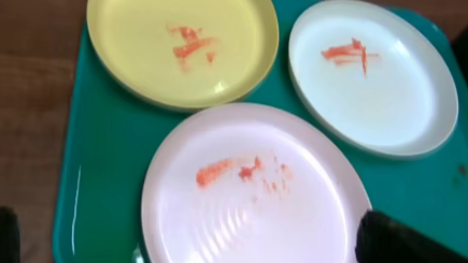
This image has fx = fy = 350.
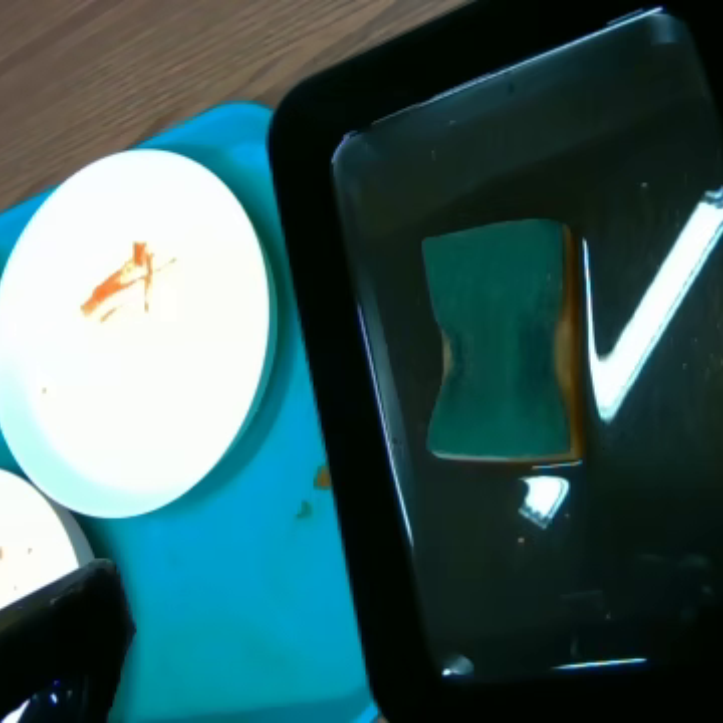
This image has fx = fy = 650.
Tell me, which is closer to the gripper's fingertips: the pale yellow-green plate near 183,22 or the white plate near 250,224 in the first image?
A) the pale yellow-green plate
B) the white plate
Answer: B
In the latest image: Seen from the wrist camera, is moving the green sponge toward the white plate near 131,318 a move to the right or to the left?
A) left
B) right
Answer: A
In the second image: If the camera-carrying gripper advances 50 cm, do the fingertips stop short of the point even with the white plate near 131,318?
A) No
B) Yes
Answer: A
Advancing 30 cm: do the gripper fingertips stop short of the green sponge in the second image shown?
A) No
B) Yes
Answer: A
